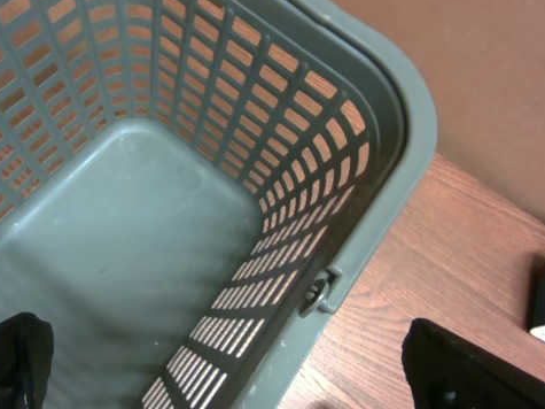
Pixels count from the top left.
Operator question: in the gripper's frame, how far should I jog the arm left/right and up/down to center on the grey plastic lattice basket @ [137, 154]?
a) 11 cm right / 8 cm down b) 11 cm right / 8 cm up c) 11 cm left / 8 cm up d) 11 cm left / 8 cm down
d
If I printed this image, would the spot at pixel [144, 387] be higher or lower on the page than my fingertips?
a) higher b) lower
b
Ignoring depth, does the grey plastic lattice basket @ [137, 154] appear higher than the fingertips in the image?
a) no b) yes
b
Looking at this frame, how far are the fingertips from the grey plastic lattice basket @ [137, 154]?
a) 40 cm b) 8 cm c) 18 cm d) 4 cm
a
